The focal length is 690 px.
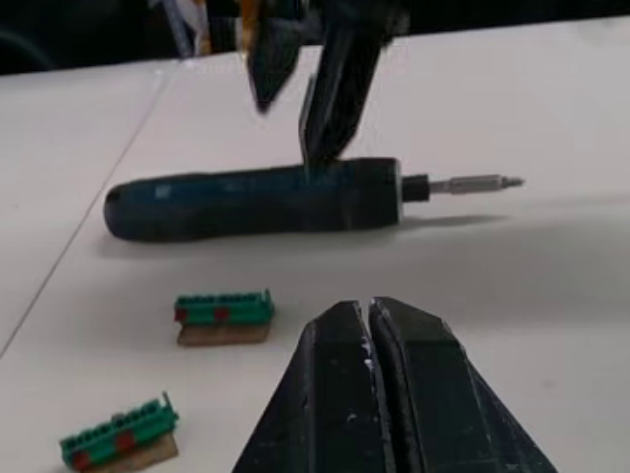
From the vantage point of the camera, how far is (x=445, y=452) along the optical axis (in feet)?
0.204

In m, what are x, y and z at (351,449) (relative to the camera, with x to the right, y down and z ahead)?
(0.004, 0.020, 0.063)

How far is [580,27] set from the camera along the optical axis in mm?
600

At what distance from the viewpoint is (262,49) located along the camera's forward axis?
11.63 inches

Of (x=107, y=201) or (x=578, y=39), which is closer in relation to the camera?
(x=107, y=201)

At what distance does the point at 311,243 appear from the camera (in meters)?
0.367

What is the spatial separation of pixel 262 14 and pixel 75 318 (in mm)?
183

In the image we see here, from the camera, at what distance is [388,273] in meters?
0.343

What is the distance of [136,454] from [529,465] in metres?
0.235

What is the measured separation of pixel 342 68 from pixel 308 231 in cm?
11.1

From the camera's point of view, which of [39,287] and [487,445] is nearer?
[487,445]

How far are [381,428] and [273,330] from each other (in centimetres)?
25.5

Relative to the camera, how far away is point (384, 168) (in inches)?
14.16

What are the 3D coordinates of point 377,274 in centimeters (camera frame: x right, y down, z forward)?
(3.2, 2.0, 34.3)

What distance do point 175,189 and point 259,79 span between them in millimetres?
92

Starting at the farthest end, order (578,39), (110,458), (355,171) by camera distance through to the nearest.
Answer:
(578,39)
(355,171)
(110,458)

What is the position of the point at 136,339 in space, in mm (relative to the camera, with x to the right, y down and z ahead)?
(-87, 50, 328)

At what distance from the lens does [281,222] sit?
367mm

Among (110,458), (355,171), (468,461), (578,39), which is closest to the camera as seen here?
(468,461)

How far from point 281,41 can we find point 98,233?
7.51 inches

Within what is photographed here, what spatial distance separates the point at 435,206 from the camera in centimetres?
38.3

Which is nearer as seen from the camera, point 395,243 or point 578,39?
point 395,243

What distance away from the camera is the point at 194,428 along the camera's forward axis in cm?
27.7
